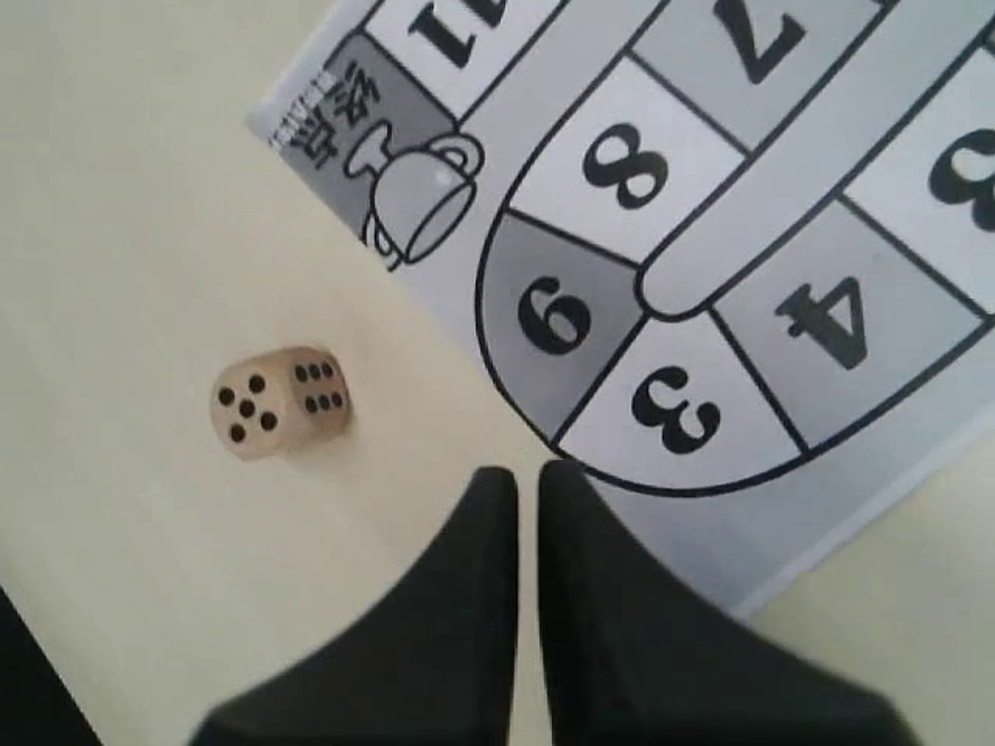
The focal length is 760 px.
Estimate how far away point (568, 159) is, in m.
0.215
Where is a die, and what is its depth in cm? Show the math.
Pixel: (282, 400)
Opposite edges: (211, 419), (345, 383)
Size in pixels = sqrt((345 - 211)**2 + (419 - 383)**2) = 139 px
Actual size ~ 4.0 cm
Depth = focal length * actual size / size in pixels = 760 * 4.0 / 139 = 21.9 cm
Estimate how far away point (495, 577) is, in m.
0.083
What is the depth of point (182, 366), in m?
0.265
